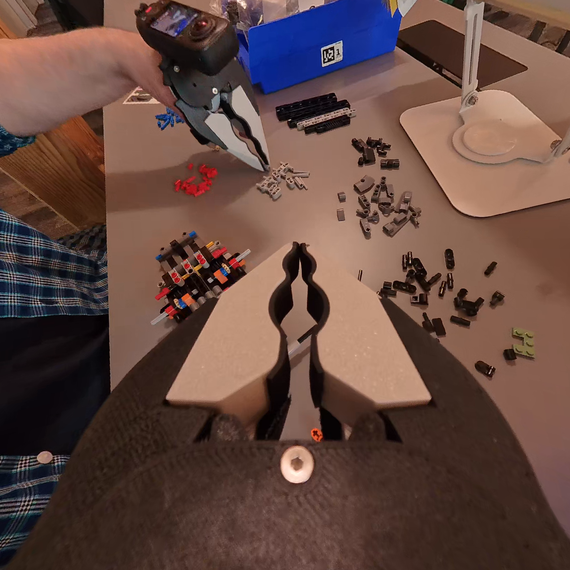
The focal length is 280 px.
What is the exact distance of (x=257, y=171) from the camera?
1.327 ft

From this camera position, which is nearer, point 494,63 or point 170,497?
point 170,497

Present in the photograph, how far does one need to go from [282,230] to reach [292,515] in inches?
12.50

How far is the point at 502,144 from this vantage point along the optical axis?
330mm

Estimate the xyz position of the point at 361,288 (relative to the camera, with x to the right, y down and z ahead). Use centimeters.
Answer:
(2.8, 0.1, 9.9)

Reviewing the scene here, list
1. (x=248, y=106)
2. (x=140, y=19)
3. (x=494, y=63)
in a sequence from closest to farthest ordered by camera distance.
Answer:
(x=140, y=19)
(x=248, y=106)
(x=494, y=63)

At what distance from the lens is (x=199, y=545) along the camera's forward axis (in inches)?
1.70

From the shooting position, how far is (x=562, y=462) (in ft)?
0.644

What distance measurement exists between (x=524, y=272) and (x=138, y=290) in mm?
419

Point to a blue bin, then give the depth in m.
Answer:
(328, 45), 0.454 m

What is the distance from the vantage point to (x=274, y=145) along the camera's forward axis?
1.399 ft

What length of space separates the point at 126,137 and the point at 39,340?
0.396m

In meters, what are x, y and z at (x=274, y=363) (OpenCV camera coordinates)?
(-0.003, 0.020, 0.074)

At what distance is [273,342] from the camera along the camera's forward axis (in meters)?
0.079

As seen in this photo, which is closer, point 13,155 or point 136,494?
point 136,494

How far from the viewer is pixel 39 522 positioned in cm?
5.0

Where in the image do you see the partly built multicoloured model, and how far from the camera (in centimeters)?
(199, 275), 30.4 centimeters

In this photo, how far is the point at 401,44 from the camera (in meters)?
0.516

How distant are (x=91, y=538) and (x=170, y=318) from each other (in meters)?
0.286
